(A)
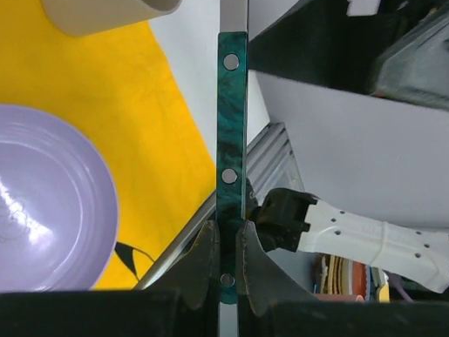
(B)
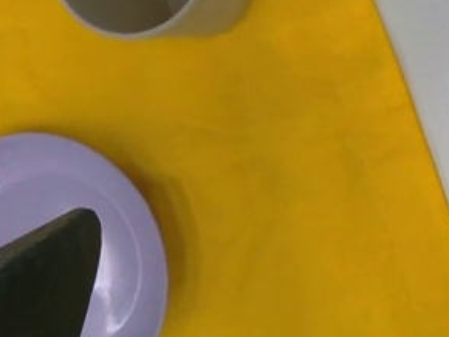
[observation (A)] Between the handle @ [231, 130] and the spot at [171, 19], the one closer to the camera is the handle @ [231, 130].
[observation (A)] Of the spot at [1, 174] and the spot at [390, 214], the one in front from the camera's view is the spot at [1, 174].
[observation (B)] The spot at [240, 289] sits 434 mm from the camera.
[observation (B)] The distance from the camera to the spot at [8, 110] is 472 mm.
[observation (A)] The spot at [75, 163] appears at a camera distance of 353 mm.
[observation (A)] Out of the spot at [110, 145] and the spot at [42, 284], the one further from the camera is the spot at [110, 145].
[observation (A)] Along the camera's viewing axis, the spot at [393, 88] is 135 mm out.
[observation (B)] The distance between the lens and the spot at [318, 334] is 422 mm.
